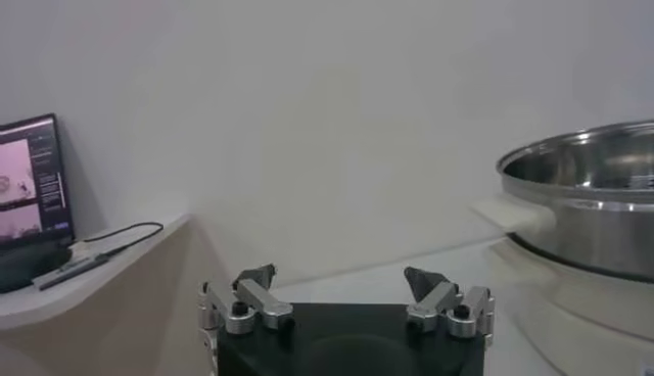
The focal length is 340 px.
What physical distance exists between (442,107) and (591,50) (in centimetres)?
28.1

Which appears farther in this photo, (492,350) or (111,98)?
(111,98)

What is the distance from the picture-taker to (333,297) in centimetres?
60.4

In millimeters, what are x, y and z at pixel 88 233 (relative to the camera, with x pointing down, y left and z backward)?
(84, 504, -706)

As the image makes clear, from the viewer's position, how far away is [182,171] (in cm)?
67.0

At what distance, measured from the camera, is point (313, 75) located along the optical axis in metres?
0.62

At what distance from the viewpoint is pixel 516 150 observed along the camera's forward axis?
1.501ft

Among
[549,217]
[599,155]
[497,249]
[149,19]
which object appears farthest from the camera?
[149,19]

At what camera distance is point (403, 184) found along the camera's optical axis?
2.140ft

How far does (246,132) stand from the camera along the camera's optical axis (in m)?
0.65

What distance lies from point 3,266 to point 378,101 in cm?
61.7

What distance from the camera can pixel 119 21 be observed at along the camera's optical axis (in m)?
0.63

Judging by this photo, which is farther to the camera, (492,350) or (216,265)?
(216,265)

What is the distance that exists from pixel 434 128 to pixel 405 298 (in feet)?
1.03

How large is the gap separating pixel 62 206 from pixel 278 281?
0.45 metres

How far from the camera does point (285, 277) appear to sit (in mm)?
698

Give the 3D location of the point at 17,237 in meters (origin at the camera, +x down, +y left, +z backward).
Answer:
(0.085, 0.602, -0.650)
